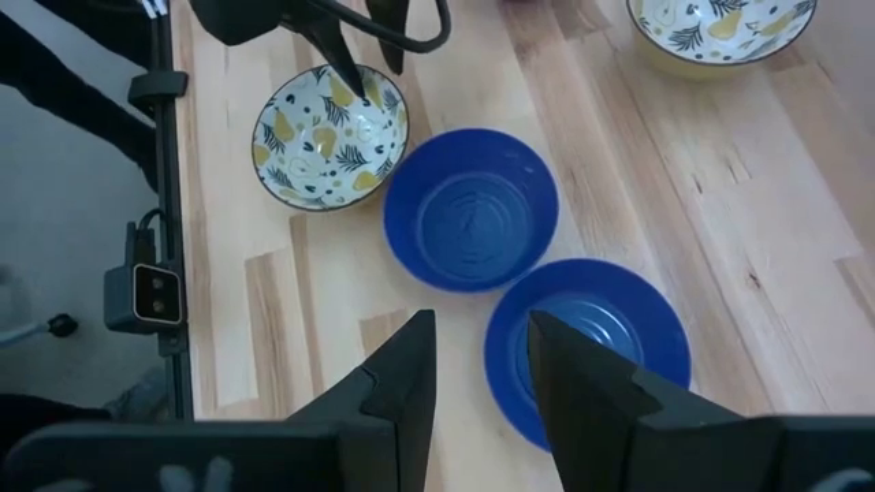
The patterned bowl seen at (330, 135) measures 120 millimeters across.
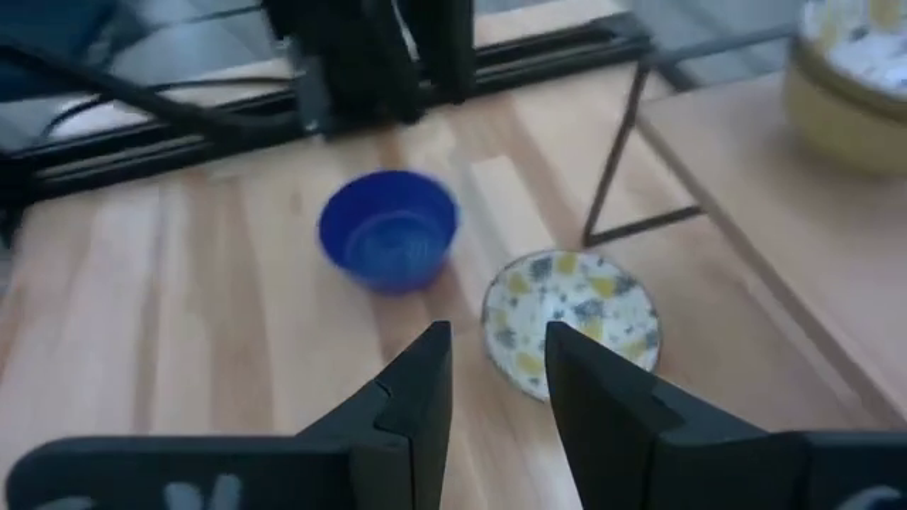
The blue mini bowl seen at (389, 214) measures 112 millimeters across.
